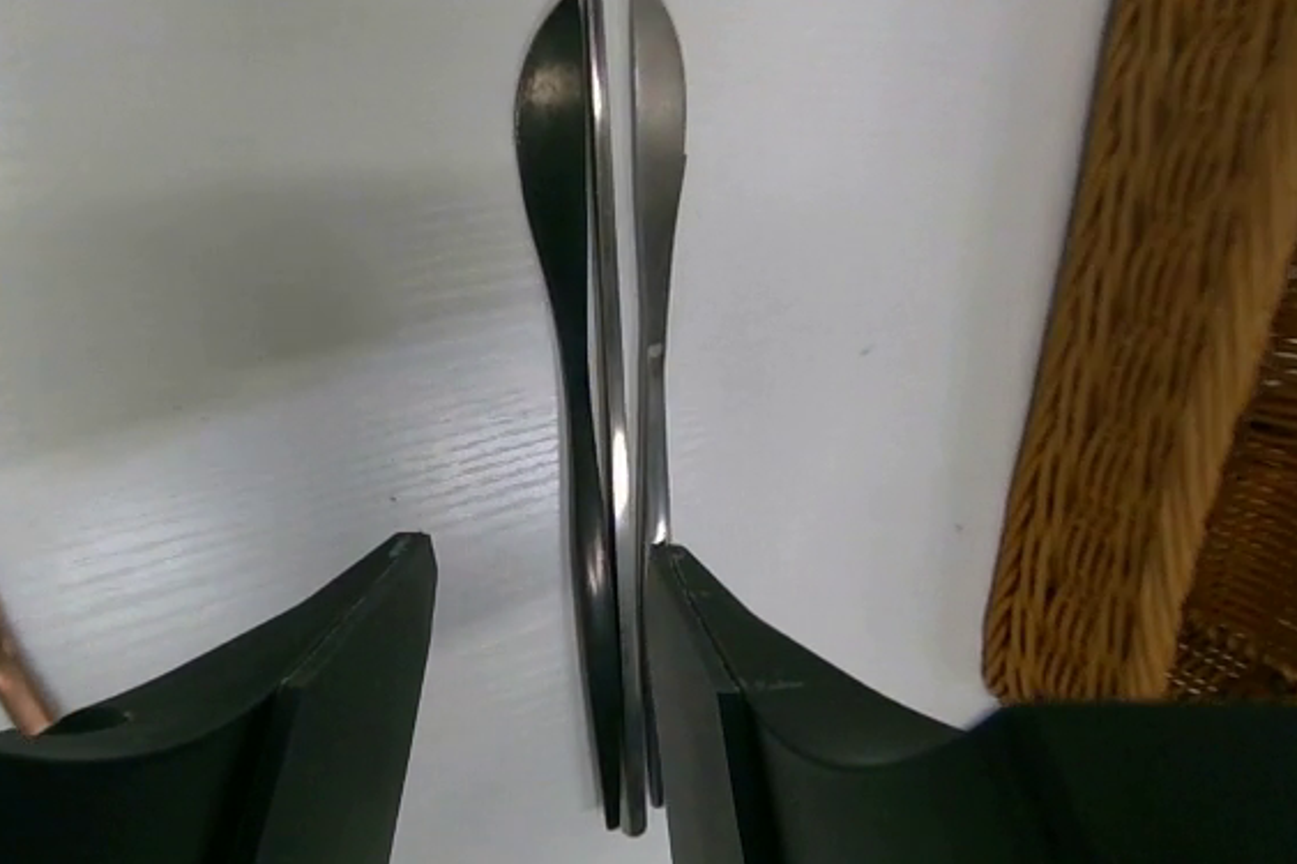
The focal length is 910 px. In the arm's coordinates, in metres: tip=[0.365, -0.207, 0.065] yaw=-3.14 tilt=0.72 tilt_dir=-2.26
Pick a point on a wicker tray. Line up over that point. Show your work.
Wicker tray: pixel (1150, 577)
Spot straight below the gripper: (418, 458)
Offset right in the image ≈ 0.195 m
Offset up in the image ≈ -0.050 m
Image right, in the arm's axes = (cos(yaw), sin(yaw)) = (cos(-3.14), sin(-3.14)) = (-1.000, -0.002)
Image up, in the arm's axes = (-sin(yaw), cos(yaw)) = (0.002, -1.000)
Move = offset right × image right + offset up × image up = 0.195 × (-1.000, -0.002) + (-0.050) × (0.002, -1.000) = (-0.195, 0.050) m
New position = tip + move = (0.365, -0.207) + (-0.195, 0.050) = (0.170, -0.157) m
Length of the move = √((-0.195)² + 0.050²) = 0.201 m
Lined up already (within 0.02 m)? 0.201 ≥ 0.02, so no
